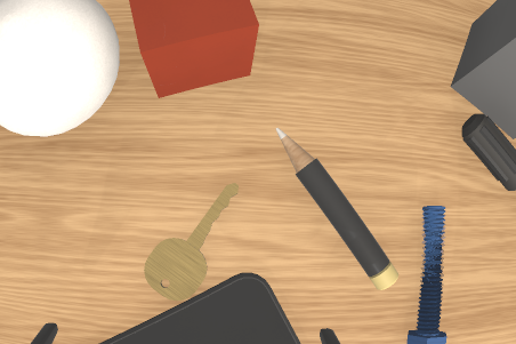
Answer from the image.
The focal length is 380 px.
In tool terms, how much left/right and up/down until the tool tip points at the ball? (in cm) Roughly is fine. Answer in a sentence.
You point straight at the ball after moving 5 cm left and 10 cm up.
Relative to the gripper's current aim, how far over and up or down is the marker? (in cm) Roughly is fine. Answer in a sentence.
Depth aside, aligning with the marker needs a move of 6 cm right and 4 cm up.
How far must the end effector travel sideways and vertically to aim directly at the cube located at x=192, y=18? (in cm) Roughly is fine. Answer in a sentence.
Aligning the claw with the cube located at x=192, y=18 in the tool frame takes 0 cm right and 11 cm up.
Is the screwdriver located on the left relative to the gripper in this image? True or false?
False.
Project the fingertip-to-cube located at x=192, y=18 vector onto the approach axis: how long is it? (in cm) Roughly is fine. Answer in a sentence.
To be level with the cube located at x=192, y=18, the gripper must still advance 3 cm.
